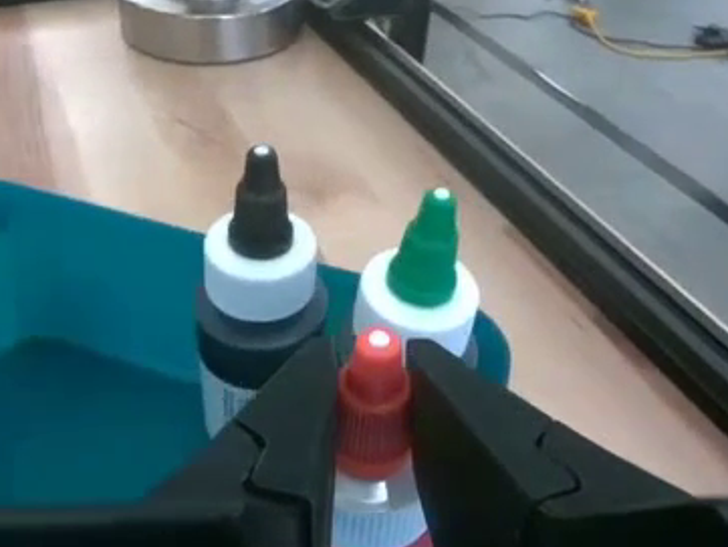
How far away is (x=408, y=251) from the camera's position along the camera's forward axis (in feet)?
0.46

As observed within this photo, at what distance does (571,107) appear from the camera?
2138 mm

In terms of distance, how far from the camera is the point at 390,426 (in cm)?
9.7

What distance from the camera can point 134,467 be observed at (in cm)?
21.1

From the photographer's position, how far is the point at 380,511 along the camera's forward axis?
0.10 m

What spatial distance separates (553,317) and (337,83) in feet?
0.69

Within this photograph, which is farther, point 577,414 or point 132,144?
point 132,144

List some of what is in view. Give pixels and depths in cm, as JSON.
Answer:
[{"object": "red-capped bottle", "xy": [370, 469], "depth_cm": 10.1}]

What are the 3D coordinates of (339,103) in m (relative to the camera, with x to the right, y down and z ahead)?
(-0.015, -0.102, 0.394)

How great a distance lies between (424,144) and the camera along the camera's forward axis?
1.209 ft

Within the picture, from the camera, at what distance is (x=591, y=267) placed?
28.9cm

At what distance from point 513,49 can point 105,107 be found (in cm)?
227.4

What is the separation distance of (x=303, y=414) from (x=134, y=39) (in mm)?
408

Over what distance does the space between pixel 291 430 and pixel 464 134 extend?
299 millimetres

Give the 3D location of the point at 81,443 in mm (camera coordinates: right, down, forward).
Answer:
(-95, 57, 214)

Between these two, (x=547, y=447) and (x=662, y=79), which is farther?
(x=662, y=79)

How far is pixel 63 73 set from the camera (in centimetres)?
39.2

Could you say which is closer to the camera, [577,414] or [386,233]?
[577,414]
